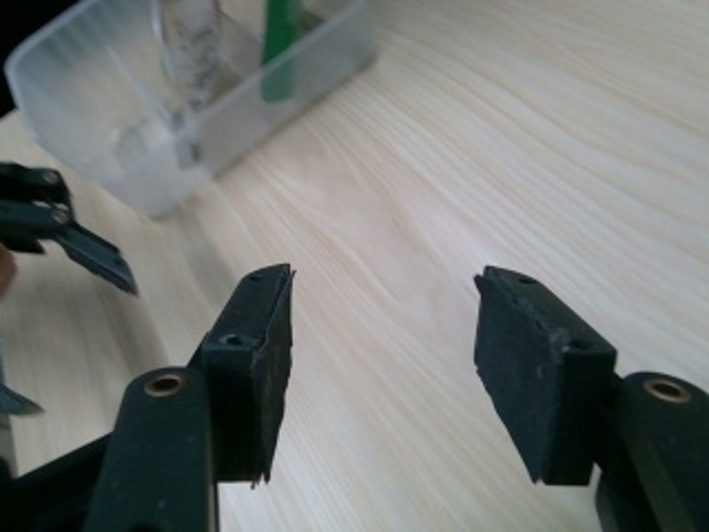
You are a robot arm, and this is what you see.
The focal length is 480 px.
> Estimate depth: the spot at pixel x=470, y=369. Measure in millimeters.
224
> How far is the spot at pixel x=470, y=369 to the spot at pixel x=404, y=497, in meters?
0.063
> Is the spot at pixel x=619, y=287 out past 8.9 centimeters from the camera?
Yep
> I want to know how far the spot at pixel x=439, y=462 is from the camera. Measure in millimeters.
207
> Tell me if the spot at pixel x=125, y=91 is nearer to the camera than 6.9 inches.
Nope
